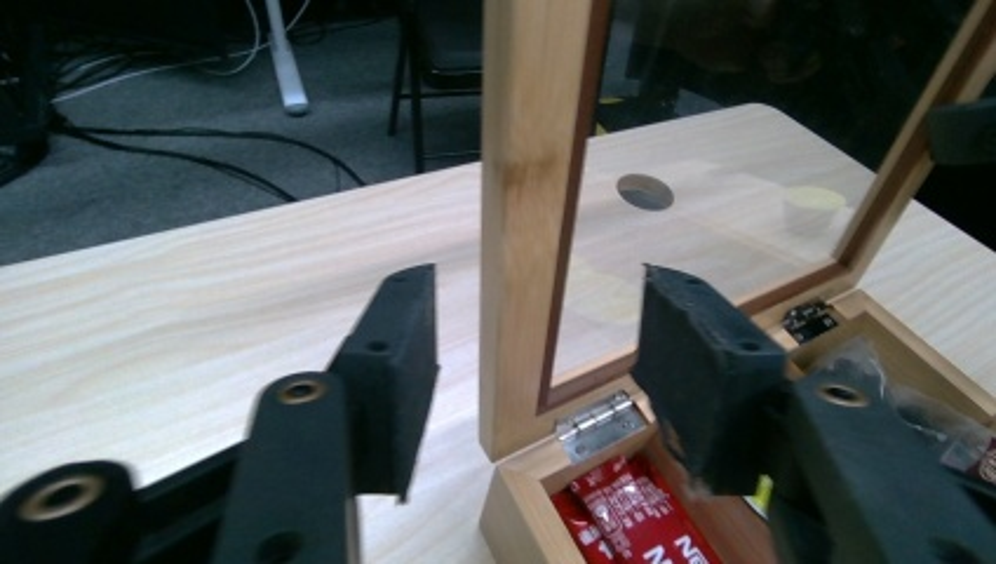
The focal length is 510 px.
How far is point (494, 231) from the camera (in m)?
0.135
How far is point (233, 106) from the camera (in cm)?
154.2
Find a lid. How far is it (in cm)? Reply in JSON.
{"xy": [593, 52], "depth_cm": 11.6}
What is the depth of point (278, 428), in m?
0.062
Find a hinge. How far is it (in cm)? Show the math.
Position in the image: (609, 419)
Edge pixels: (590, 405), (610, 445)
Size in the image = sqrt((610 - 590)^2 + (445 - 405)^2) = 45 px
Physical size: about 1.7 cm
Depth = focal length * physical size / size in the image = 510 * 1.7 / 45 = 19.3 cm
